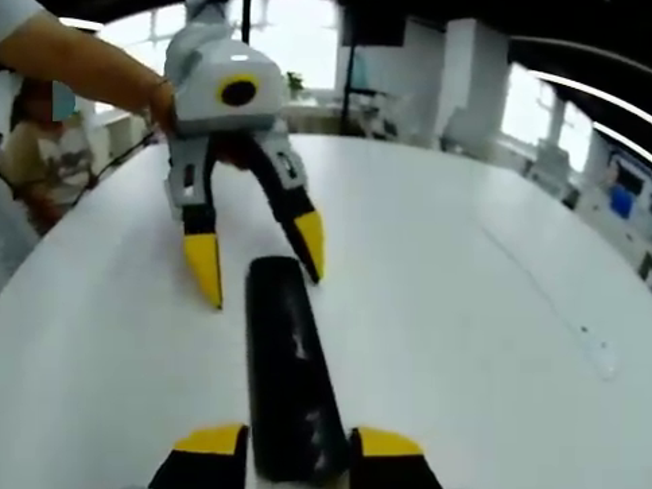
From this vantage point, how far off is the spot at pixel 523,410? About 127 millimeters
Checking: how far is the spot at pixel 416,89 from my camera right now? About 3390 millimeters
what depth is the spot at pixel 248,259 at About 225 millimeters
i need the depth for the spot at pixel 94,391 About 105 millimeters
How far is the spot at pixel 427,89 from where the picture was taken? About 3380 millimeters
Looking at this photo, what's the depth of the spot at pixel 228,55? About 147 millimeters
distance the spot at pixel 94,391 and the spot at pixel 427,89 About 4285 millimeters
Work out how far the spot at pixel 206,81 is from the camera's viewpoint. About 149 millimeters
